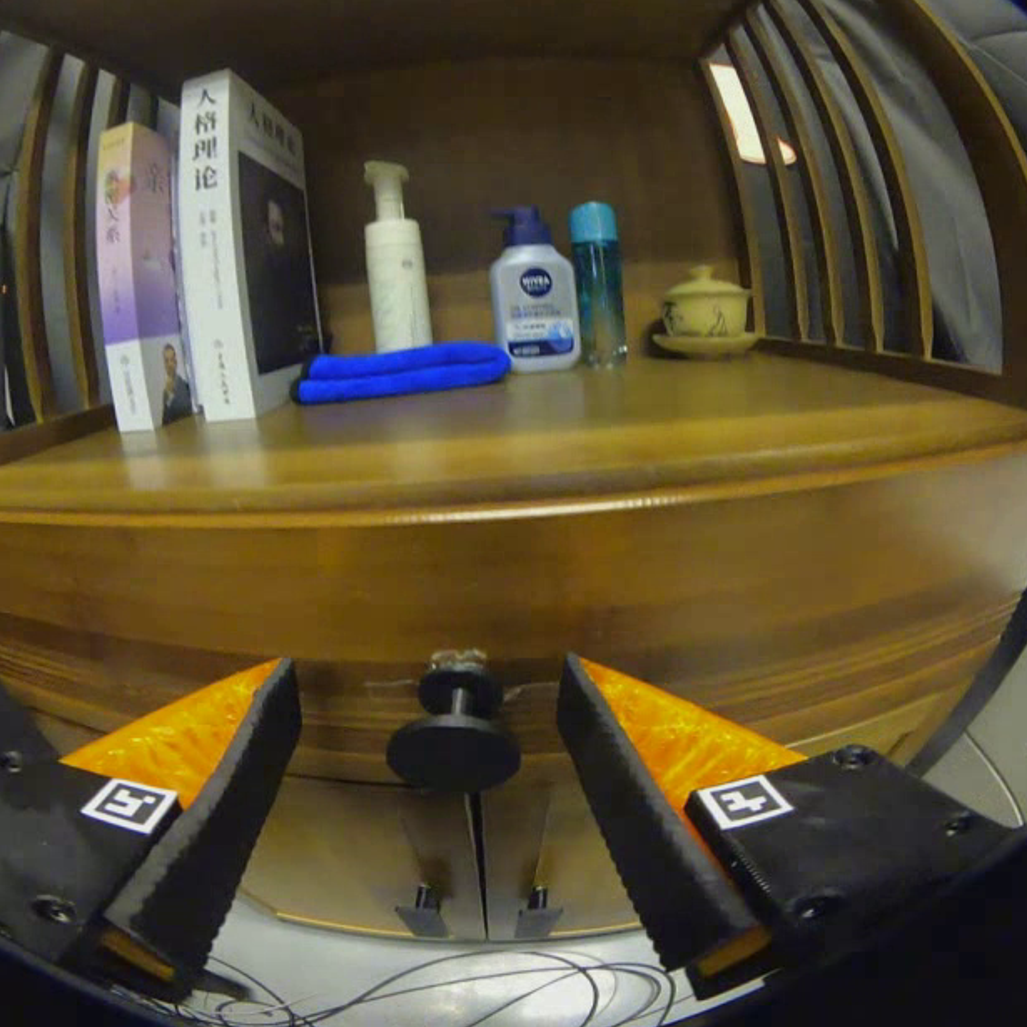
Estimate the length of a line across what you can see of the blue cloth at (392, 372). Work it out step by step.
Actual size ≈ 13.5 cm
Opposite edges: (296, 382), (510, 360)
Size in the image = √((510 − 296)² + (382 − 360)²) = 215 px
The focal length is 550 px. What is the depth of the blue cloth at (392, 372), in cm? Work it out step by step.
Depth = focal length × actual size / size in the image = 550 × 13.5 / 215 = 34.5 cm
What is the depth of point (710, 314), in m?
0.370
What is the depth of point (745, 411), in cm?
20.8
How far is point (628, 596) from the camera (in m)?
0.150
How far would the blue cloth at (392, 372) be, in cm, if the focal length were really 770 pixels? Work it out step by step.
Depth = focal length × actual size / size in the image = 770 × 13.5 / 215 = 48.3 cm
